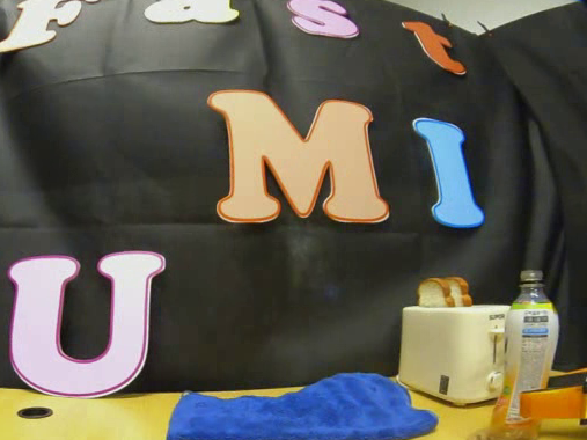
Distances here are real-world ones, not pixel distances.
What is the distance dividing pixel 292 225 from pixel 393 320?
0.935 feet

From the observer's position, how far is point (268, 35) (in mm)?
799

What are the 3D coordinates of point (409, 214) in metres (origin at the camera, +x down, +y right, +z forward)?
(-0.023, 0.246, 0.765)

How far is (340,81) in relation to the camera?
32.03 inches

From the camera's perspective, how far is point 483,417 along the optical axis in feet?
1.266

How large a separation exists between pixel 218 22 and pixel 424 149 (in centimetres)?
57.3

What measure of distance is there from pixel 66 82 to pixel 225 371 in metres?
0.743

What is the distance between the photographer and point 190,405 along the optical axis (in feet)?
1.269

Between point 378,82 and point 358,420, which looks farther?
point 378,82

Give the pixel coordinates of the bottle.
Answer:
(527,363)

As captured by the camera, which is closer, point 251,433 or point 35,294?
point 251,433

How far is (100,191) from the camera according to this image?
60.4cm

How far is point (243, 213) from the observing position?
64.9 centimetres

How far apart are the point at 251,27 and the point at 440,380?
0.898 m

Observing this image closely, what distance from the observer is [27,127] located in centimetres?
59.3

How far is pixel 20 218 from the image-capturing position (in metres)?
0.538

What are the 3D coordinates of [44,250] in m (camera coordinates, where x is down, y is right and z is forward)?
(0.044, -0.431, 0.543)

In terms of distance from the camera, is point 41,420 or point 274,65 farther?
point 274,65
